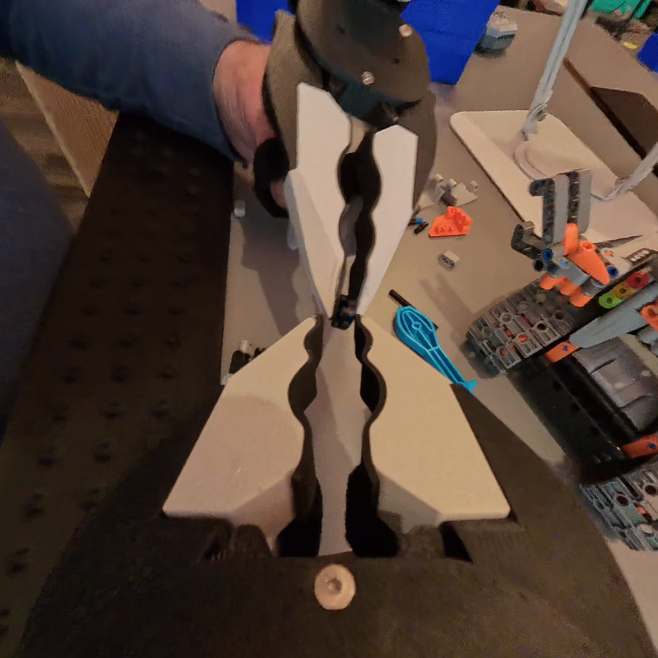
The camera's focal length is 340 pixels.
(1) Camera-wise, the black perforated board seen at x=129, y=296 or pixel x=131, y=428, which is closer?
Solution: pixel x=131, y=428
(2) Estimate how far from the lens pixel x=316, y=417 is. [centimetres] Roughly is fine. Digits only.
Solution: 21
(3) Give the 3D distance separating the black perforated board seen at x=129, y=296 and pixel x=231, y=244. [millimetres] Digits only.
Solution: 90
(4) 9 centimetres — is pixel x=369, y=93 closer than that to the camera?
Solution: No
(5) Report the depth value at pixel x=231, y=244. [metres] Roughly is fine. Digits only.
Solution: 0.28
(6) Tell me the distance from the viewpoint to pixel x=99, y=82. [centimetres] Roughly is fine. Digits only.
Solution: 27
